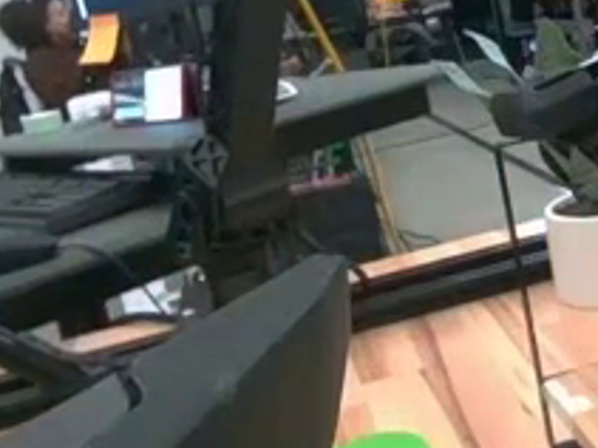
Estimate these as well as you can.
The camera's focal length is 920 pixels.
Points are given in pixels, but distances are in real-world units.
### How far are the spot at pixel column 80, row 282 and the spot at pixel column 253, row 395 from each other? Answer in a sentence.
The spot at pixel column 253, row 395 lies at a distance from the spot at pixel column 80, row 282 of about 92.0 cm.

### Looking at this photo, what's the depth of the spot at pixel column 551, row 282? Answer in a sentence.
Along the camera's viewing axis, the spot at pixel column 551, row 282 is 78.0 cm out.

### Depth of the spot at pixel column 253, row 395 from the viewer? Answer in a sentence.
Seen from the camera, the spot at pixel column 253, row 395 lies at a depth of 8.0 cm.

